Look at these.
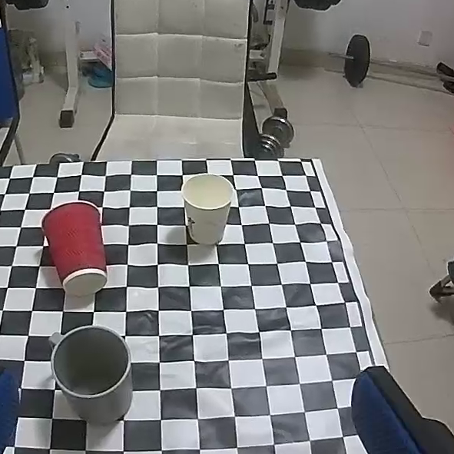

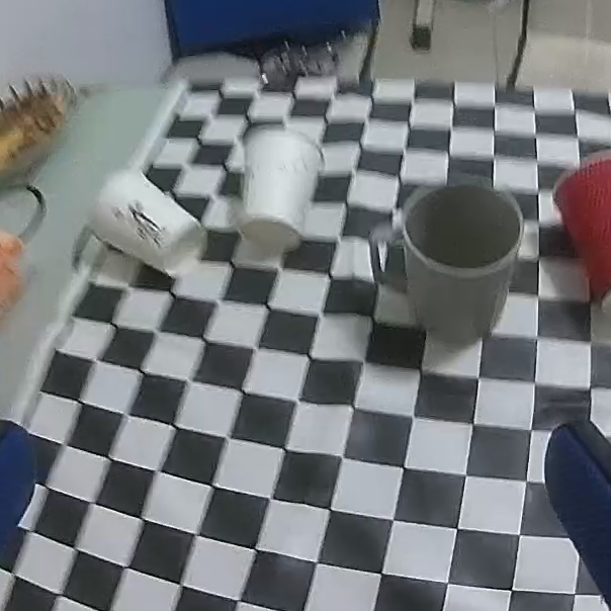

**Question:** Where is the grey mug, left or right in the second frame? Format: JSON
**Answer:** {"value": "right"}

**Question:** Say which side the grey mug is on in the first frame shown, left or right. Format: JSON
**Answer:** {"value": "left"}

